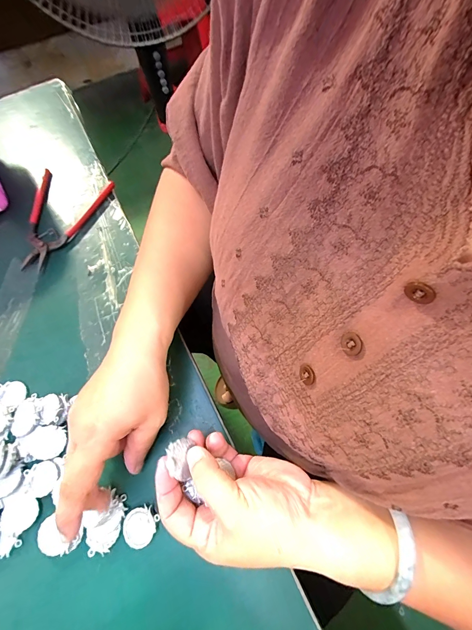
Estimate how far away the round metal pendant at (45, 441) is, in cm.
26.5
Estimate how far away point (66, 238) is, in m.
0.37
